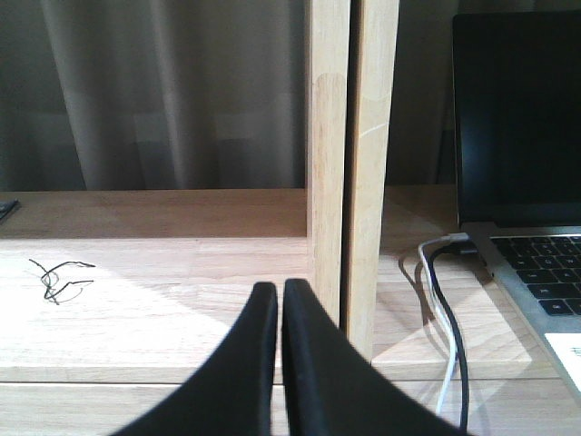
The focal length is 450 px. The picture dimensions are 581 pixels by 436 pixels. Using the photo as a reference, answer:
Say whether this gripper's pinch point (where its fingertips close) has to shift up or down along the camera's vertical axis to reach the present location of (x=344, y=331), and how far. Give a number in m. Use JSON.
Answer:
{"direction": "down", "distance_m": 0.062}

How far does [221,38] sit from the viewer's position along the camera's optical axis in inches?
23.05

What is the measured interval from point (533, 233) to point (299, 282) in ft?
1.315

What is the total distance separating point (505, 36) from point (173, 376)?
0.442 meters

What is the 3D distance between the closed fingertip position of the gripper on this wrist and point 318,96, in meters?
0.143

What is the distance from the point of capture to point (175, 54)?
591 millimetres

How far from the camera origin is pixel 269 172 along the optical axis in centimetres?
66.6

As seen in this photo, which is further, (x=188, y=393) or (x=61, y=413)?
(x=61, y=413)

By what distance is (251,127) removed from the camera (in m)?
0.640

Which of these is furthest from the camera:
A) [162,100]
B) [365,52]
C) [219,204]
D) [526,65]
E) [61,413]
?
[162,100]

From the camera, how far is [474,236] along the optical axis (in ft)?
1.428

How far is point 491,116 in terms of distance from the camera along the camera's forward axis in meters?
0.459

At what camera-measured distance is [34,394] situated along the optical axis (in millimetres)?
330

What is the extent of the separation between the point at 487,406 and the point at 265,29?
478 millimetres

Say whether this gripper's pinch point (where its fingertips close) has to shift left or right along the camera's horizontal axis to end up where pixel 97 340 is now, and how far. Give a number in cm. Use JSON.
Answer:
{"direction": "left", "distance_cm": 13.8}

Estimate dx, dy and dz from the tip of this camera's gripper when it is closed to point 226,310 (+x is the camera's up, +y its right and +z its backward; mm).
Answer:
(-61, -44, -248)

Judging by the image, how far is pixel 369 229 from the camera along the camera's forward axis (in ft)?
0.892

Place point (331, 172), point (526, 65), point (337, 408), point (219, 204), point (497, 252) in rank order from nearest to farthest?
point (337, 408), point (331, 172), point (497, 252), point (526, 65), point (219, 204)

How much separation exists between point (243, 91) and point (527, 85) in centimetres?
34.2

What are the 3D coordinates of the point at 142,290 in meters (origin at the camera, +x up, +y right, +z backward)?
(-0.080, -0.120, -0.396)

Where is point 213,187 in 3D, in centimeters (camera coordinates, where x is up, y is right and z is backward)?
(1.8, -9.9, -66.9)

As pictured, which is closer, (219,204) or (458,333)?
(458,333)

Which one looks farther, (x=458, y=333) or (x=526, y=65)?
(x=526, y=65)

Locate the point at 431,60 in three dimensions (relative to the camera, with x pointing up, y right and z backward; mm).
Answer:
(175, 191, -569)

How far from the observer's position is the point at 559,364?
0.977ft

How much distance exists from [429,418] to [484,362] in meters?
0.297

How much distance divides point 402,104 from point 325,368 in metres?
0.565
